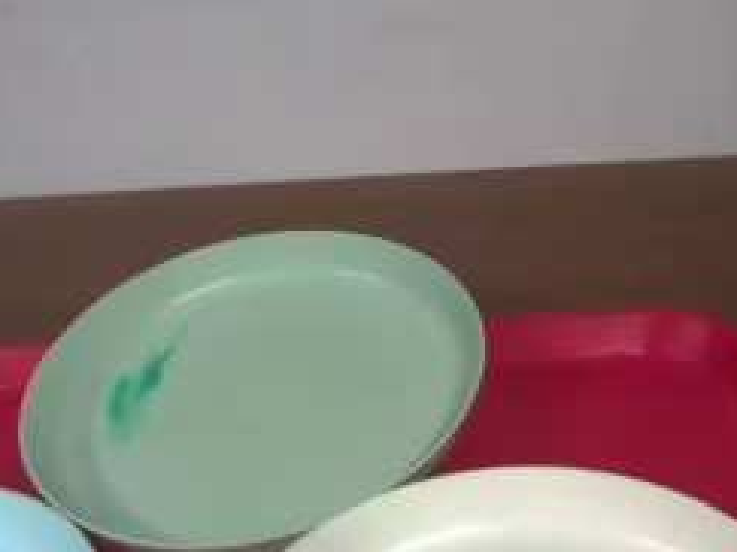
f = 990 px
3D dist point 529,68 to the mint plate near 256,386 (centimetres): 26.0
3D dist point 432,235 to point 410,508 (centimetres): 23.7
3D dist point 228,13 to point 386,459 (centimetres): 31.3
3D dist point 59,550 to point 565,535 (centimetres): 16.7
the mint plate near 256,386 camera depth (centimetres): 42.9
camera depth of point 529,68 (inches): 22.4
